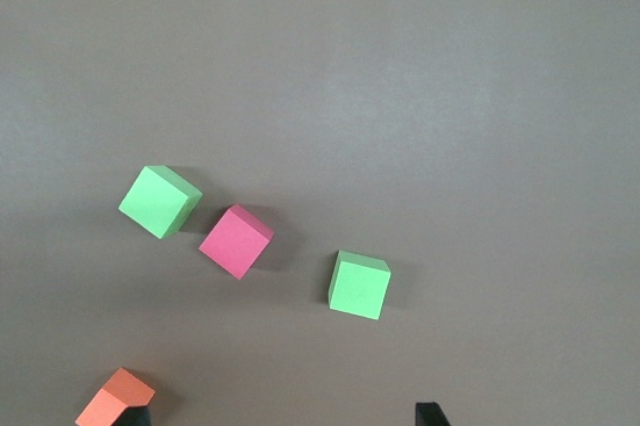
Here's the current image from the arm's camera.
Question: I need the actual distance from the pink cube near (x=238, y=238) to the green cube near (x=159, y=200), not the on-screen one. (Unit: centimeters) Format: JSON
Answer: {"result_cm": 9.8}

